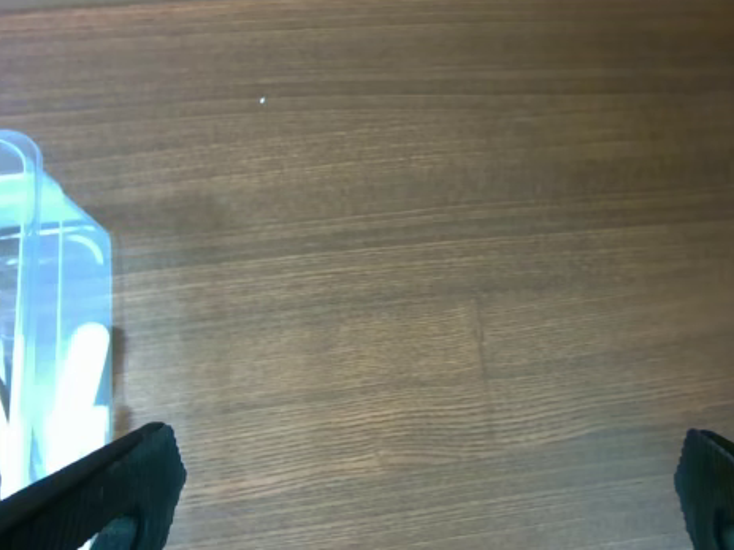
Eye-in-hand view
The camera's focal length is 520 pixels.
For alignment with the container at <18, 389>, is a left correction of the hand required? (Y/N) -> Y
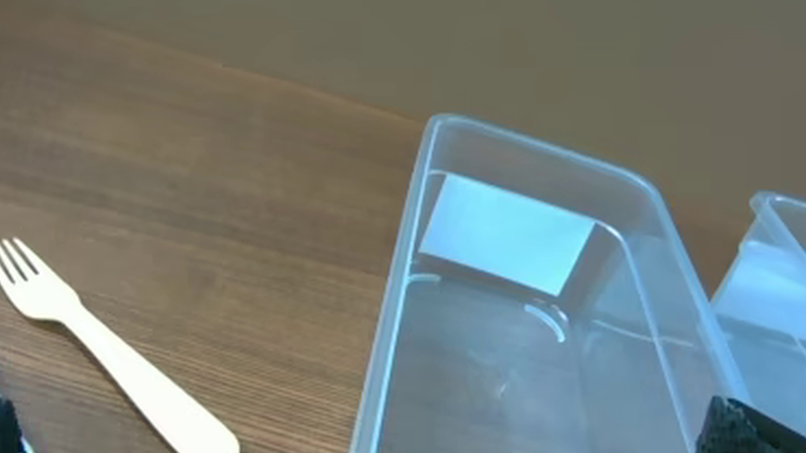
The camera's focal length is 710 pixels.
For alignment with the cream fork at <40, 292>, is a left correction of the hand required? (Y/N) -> Y
